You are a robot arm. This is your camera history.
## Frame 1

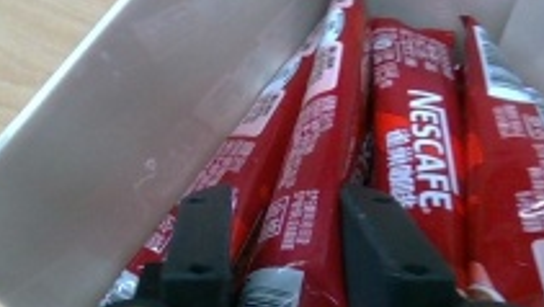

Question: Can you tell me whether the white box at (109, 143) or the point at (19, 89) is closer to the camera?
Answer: the white box at (109, 143)

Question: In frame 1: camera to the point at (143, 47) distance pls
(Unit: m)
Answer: 0.103 m

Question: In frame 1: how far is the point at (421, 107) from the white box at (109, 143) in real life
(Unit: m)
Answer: 0.068 m

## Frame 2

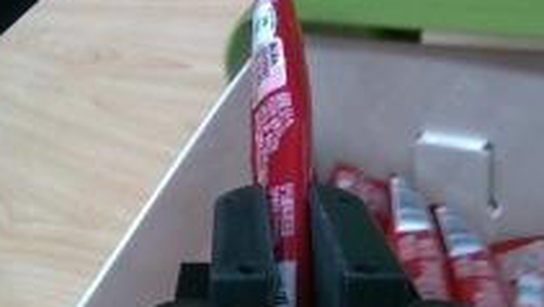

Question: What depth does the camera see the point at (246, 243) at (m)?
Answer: 0.086 m

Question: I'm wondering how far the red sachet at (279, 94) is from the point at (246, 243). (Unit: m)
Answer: 0.047 m

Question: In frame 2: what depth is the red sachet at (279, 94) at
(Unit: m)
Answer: 0.125 m

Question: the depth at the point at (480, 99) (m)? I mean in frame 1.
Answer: 0.125 m

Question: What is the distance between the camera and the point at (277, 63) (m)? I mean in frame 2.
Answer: 0.130 m

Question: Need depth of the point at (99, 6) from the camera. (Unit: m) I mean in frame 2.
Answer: 0.514 m

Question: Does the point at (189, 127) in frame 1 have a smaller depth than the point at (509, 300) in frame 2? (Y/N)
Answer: Y

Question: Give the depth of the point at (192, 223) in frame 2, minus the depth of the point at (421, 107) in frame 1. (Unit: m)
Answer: 0.057 m

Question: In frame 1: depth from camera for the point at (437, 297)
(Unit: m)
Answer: 0.070 m

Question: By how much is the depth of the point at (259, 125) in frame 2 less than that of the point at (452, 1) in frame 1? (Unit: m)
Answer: 0.037 m

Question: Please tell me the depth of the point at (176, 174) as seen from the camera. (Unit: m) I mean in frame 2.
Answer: 0.173 m

